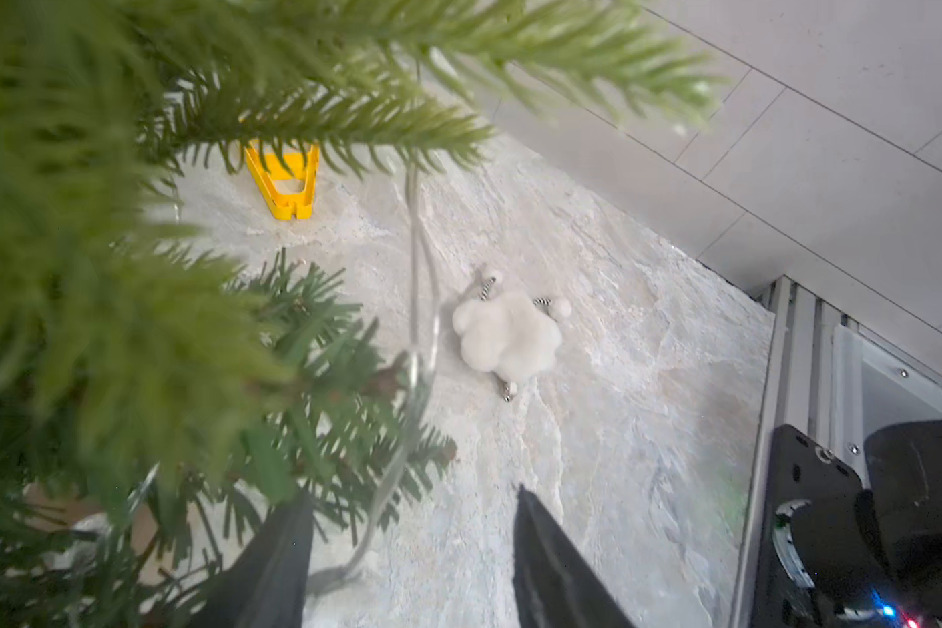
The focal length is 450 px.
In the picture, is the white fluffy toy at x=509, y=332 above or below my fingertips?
above
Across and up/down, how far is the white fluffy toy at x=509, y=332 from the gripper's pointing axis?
8 cm right, 13 cm down
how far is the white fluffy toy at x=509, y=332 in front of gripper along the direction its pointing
24 cm
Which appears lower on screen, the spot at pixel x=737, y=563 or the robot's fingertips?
the spot at pixel x=737, y=563
